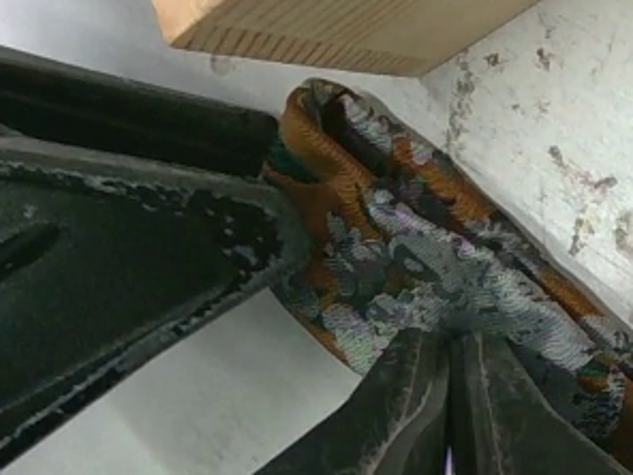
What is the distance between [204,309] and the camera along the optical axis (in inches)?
5.69

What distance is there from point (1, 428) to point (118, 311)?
0.023 m

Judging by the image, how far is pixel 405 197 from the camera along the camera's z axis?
0.498ft

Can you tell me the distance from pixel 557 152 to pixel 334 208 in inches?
1.50

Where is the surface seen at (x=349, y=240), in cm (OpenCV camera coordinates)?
(0.6, 0.1, 15.6)

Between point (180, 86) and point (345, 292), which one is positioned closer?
point (345, 292)

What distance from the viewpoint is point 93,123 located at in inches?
6.76

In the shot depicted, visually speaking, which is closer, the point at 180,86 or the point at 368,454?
the point at 368,454

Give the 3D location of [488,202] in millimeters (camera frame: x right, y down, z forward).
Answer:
(29, -6, 151)

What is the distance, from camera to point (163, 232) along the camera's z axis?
141 mm

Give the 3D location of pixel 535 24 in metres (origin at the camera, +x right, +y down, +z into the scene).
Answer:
(0.035, -0.034, 0.145)

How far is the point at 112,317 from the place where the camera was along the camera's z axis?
0.143 m

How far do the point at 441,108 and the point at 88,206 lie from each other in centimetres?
6.0

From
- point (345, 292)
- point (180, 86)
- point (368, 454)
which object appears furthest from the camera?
point (180, 86)

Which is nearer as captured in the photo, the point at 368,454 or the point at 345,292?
the point at 368,454

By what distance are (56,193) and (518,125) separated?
0.071 meters

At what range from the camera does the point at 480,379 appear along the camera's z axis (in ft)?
0.383

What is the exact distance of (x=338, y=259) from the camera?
0.158 m

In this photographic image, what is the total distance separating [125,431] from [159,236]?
103 millimetres

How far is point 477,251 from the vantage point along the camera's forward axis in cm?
14.5

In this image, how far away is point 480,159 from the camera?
0.154 metres

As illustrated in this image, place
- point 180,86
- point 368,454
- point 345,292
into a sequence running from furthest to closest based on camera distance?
1. point 180,86
2. point 345,292
3. point 368,454
